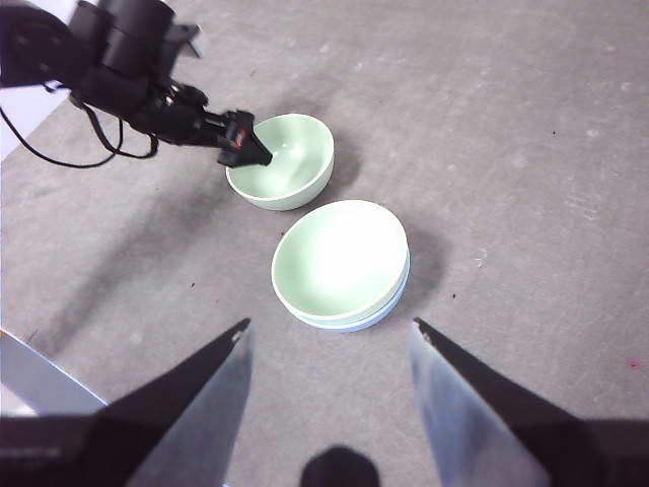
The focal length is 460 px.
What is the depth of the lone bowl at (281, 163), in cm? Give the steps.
Real size ≈ 13.5 cm
Edge pixels: (256, 206), (316, 117)
Size in the image = √((316 - 256)² + (206 - 117)²) = 107 px
Distance = focal length × real size / size in the image = 460 × 13.5 / 107 = 58.0 cm
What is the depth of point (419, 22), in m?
0.702
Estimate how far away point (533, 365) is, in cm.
40.6
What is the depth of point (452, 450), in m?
0.100
